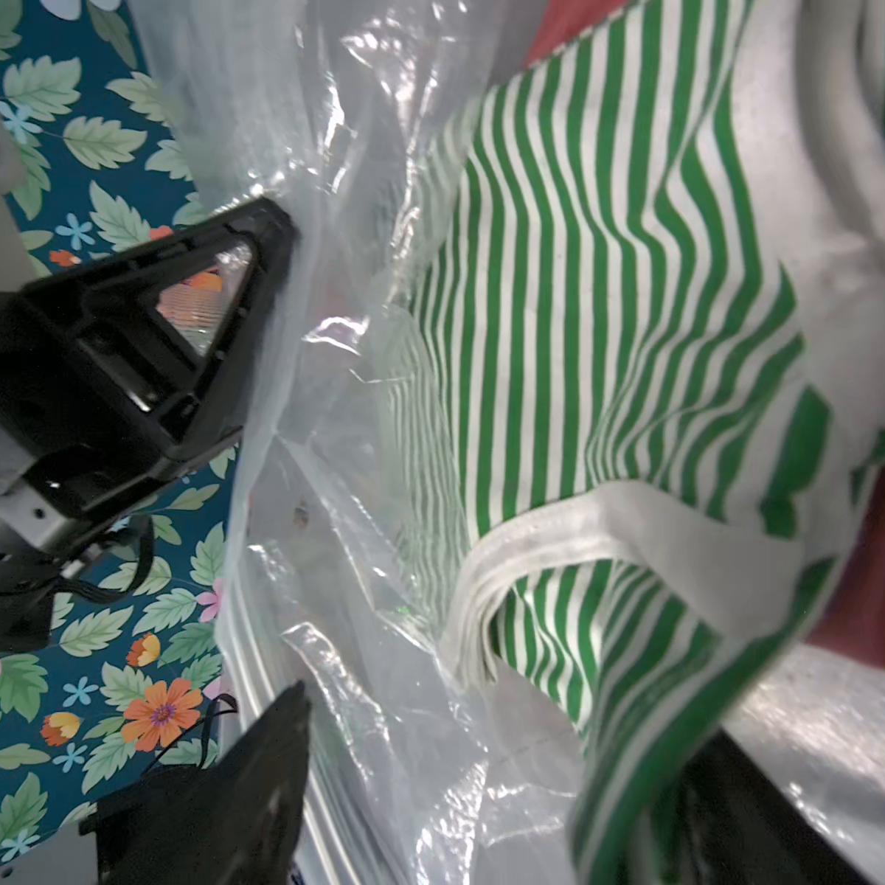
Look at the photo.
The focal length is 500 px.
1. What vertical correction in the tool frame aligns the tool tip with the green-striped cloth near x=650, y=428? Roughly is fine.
up 4 cm
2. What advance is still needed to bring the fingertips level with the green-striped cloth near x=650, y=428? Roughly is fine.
about 4 cm
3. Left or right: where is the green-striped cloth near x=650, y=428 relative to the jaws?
right
